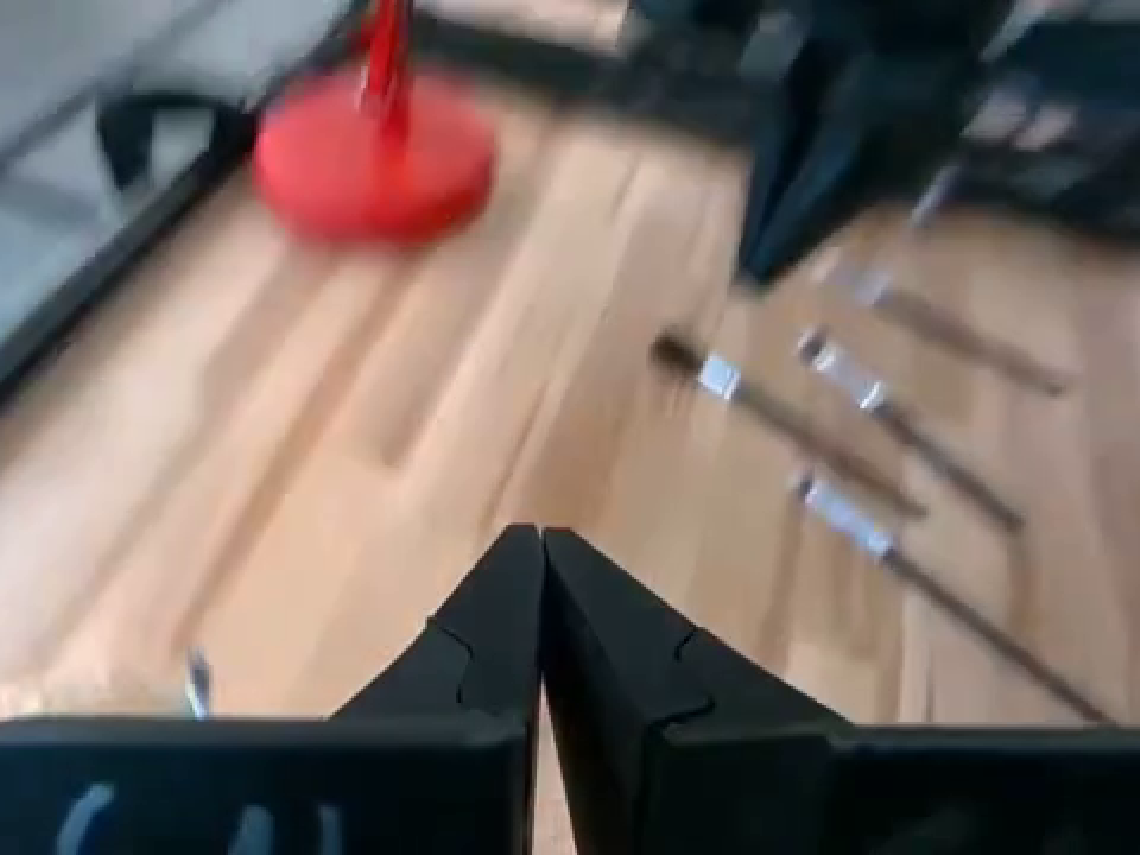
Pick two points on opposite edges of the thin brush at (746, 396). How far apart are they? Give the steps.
Real size ≈ 14.0 cm
Edges: (657, 342), (906, 494)
Size in pixels = √((906 − 657)² + (494 − 342)²) = 292 px
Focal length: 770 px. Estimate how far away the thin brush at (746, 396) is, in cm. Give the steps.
Depth = focal length × real size ÷ size in pixels = 770 × 14.0 ÷ 292 = 36.9 cm
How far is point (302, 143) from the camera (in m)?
0.46
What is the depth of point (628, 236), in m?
0.47
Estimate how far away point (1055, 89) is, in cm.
20.7
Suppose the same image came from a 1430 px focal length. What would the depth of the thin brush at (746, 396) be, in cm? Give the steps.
Depth = focal length × real size ÷ size in pixels = 1430 × 14.0 ÷ 292 = 68.6 cm
